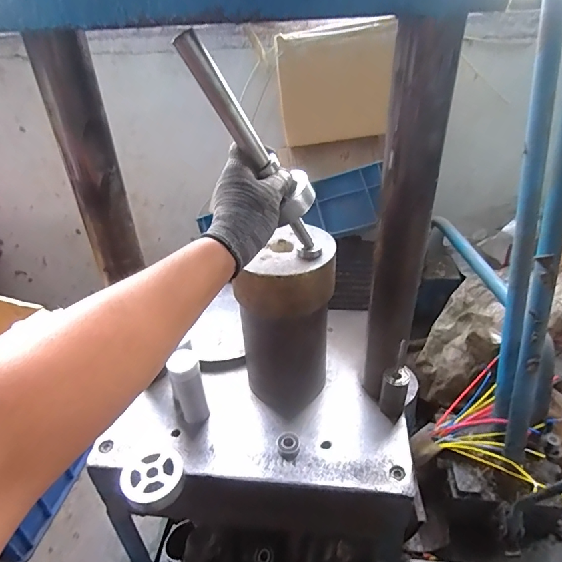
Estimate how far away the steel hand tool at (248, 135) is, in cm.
46.9
